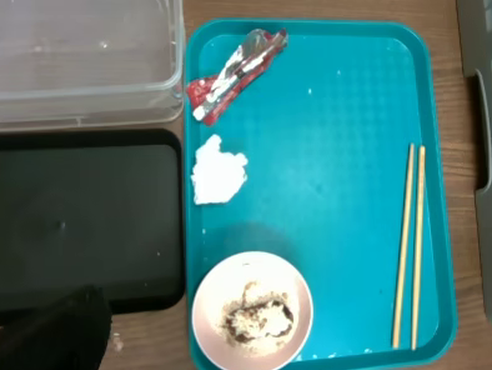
[request] Tell me the gap between the fingertips and the teal plastic tray at (324, 123).
A) 41.1cm B) 177.5cm C) 66.9cm D) 109.0cm
[reply] A
[request] How far away from the fingertips is the bowl at (246, 269)?
A) 64.0cm B) 19.3cm C) 35.1cm D) 116.6cm
[reply] C
[request] Gripper needs to go left or right to reach the black tray at (44, 211)?
A) right B) left
[reply] B
